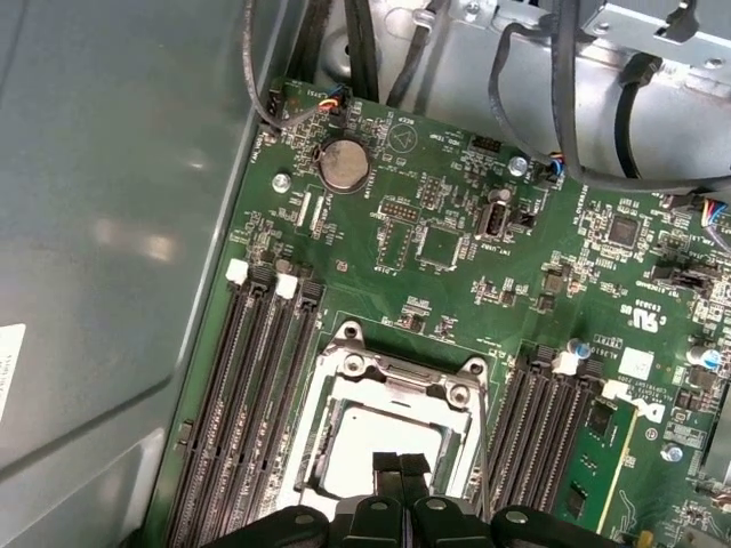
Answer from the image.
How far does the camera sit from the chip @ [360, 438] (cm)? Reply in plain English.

The chip @ [360, 438] lies at roughly 18.7 centimetres from the camera.

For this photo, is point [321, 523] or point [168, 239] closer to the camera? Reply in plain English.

In the depth comparison of point [321, 523] and point [168, 239], the closer one is point [321, 523].

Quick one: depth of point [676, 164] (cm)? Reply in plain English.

Looking through the camera, point [676, 164] is about 20.5 centimetres away.

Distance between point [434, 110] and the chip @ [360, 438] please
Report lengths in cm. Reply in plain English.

From point [434, 110] to the chip @ [360, 438] it is 14.9 centimetres.

